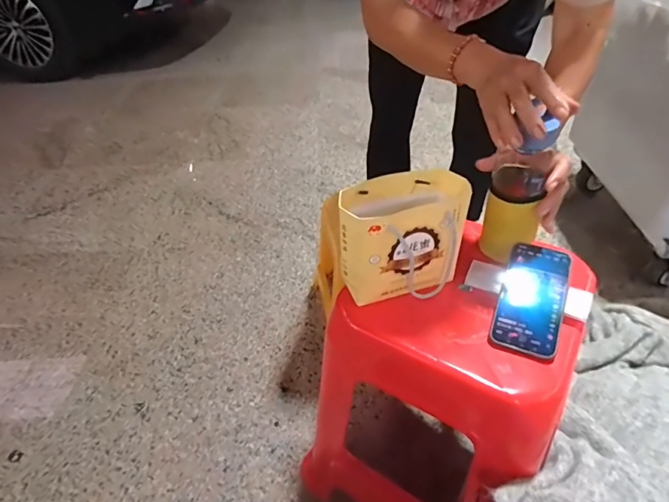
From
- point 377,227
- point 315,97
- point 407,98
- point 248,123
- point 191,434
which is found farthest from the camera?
point 315,97

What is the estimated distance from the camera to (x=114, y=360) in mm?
1086

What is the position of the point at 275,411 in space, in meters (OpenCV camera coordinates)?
(-0.137, 0.370, 0.991)

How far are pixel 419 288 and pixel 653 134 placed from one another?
2.868 ft

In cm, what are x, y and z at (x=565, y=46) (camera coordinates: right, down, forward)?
(35.9, -31.9, 68.6)

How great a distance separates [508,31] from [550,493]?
85.6 cm

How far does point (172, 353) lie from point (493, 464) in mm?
832

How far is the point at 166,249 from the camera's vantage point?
141.5 cm

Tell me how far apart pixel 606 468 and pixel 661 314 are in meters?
0.623

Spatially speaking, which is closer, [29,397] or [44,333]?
[29,397]

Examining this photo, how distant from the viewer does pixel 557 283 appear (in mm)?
570

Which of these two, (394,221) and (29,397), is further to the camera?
(29,397)

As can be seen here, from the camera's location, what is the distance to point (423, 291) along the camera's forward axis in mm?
609

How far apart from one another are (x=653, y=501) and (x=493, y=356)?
0.888ft

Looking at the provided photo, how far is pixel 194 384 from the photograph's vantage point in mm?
1040

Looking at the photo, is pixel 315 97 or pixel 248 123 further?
pixel 315 97

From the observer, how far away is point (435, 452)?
947 millimetres

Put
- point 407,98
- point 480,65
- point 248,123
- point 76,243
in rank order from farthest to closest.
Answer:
point 248,123, point 76,243, point 407,98, point 480,65

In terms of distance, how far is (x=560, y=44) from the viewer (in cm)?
69.1

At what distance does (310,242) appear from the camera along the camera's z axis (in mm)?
1449

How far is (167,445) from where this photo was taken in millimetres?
925

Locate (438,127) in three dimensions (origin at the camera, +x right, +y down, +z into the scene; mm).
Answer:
(465, -555, 1951)

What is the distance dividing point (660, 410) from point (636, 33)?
93.8 centimetres
